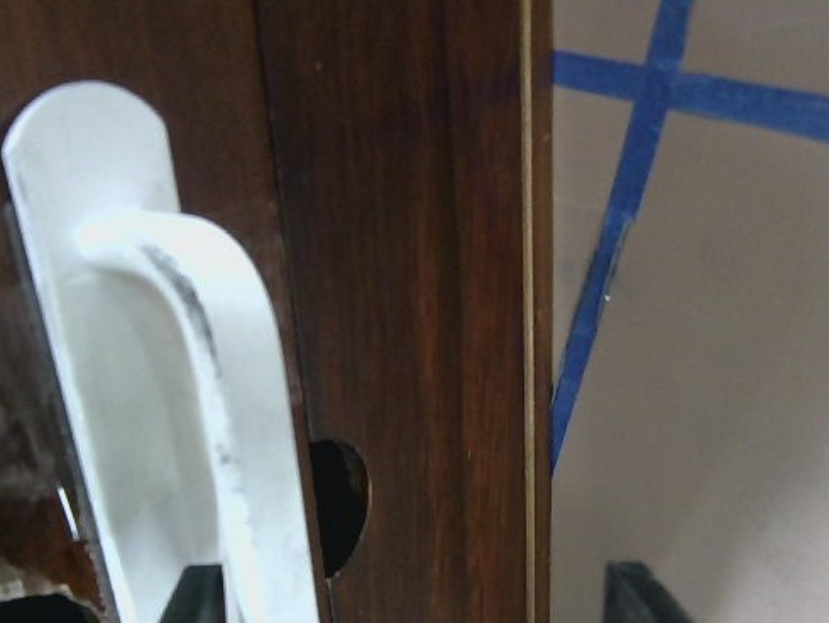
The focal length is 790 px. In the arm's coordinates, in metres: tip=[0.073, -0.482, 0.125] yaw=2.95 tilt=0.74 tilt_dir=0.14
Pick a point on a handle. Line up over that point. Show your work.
Handle: pixel (232, 500)
Where the gripper would land: (669, 388)
Offset right in the image ≈ -0.009 m
Offset up in the image ≈ 0.033 m, after correcting for the viewing angle (in raw pixels, the point is below the landing spot)
Image right, in the arm's axes = (cos(yaw), sin(yaw)) = (cos(2.95), sin(2.95)) = (-0.982, 0.190)
Image up, in the arm's axes = (-sin(yaw), cos(yaw)) = (-0.190, -0.982)
Move = offset right · image right + offset up · image up = -0.009 · (-0.982, 0.190) + 0.033 · (-0.190, -0.982) = (0.003, -0.034) m
Goal = tip + move = (0.073, -0.482) + (0.003, -0.034) = (0.076, -0.516) m
Distance to move = √(0.003² + (-0.034)²) = 0.034 m
Lined up before the move (within 0.02 m)? 0.034 ≥ 0.02, so no
